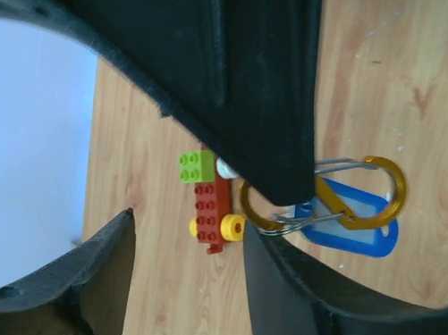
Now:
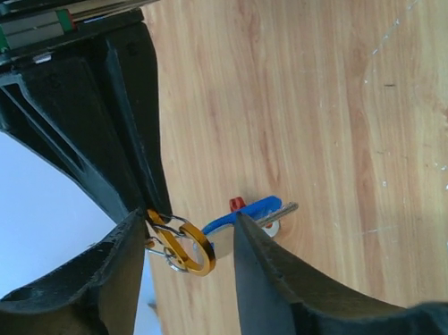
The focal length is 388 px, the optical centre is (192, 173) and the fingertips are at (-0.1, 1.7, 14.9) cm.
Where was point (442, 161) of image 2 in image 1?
[400, 128]
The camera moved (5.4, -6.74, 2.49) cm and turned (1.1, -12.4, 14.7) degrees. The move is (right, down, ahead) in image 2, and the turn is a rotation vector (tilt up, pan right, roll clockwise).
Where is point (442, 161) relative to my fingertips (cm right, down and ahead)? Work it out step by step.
Match in image 1: (400, 128)
Lens distortion: small
With the camera's turn undone = (400, 128) rotated by (-1.1, 12.4, -14.7) degrees = (501, 58)
Disparity in y = 58 − 161 = -103 px
Pixels from centre = 58 − 173 = -115 px
Depth = (focal length × move down − pixels from centre × move ahead) ÷ disparity = (388 × (-6.74) − (-115) × 2.49) ÷ (-103) = (-2615.12 − (-286.35)) ÷ (-103) = -2328.77 ÷ (-103) = 22.6 cm
Right of the camera = (x − centre x) × depth ÷ focal length = (442 − 192) × 22.6 ÷ 388 = 14.6 cm
Down from the camera = (y − centre y) × depth ÷ focal length = (161 − 173) × 22.6 ÷ 388 = -0.7 cm
From the fingertips = (right, down, depth) − fingertips = (14.6, -0.7, 22.6) − (-0.1, 1.7, 14.9) = (14.7, -2.4, 7.7) cm
Between the fingers? no
